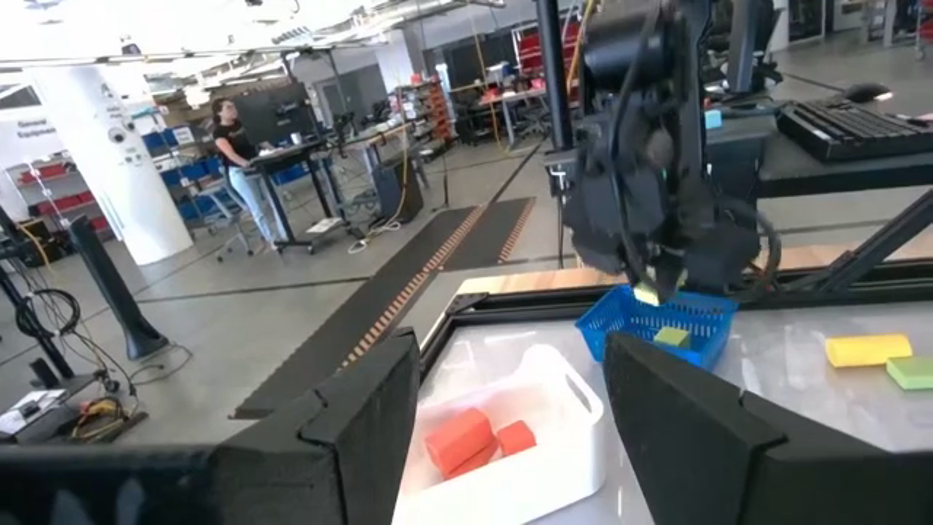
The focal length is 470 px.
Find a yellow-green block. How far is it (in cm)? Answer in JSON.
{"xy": [863, 350], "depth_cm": 46.4}
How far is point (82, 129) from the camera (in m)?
4.130
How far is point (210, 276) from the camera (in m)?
4.347
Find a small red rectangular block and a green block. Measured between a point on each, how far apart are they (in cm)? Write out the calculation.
Small red rectangular block: pixel (516, 436), depth ≈ 46.1 cm
Green block: pixel (908, 369), depth ≈ 43.9 cm
Gap across the image ≈ 37.3 cm
Depth gap = 46.1 - 43.9 = 2.2 cm
Distance = √(gap across the image² + depth gap²) = √(37.3² + 2.2²) = 37.4 cm
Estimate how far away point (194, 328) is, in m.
3.287
